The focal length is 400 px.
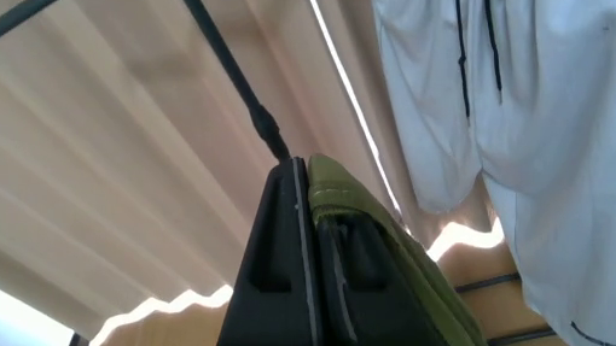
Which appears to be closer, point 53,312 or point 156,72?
point 156,72

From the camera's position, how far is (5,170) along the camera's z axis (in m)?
0.96

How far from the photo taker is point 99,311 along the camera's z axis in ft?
4.96

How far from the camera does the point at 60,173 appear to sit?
97.6 cm

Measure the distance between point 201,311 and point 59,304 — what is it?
534mm

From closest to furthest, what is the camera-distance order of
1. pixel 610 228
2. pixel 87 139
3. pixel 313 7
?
pixel 610 228 → pixel 313 7 → pixel 87 139

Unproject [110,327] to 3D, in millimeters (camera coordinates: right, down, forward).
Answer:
(-824, 646, 1555)

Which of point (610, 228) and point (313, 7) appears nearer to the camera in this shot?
point (610, 228)

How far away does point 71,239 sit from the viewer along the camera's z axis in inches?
46.27

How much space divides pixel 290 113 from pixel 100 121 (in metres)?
0.43

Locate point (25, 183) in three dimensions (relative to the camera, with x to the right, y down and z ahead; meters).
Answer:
(-0.759, 0.028, 0.999)

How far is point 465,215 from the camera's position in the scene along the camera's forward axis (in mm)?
1156

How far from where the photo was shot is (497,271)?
1149 millimetres

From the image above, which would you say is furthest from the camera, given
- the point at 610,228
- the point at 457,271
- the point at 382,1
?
the point at 457,271

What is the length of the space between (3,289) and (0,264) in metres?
0.10

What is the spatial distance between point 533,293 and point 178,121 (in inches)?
32.28

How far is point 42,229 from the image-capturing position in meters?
1.14

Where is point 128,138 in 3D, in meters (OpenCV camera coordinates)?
(-0.425, -0.084, 0.908)

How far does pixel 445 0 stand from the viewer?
1.644 ft

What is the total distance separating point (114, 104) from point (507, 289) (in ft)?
3.66

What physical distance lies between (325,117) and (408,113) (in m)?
0.20

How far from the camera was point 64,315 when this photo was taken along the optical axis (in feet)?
4.60

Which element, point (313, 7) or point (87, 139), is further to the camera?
point (87, 139)
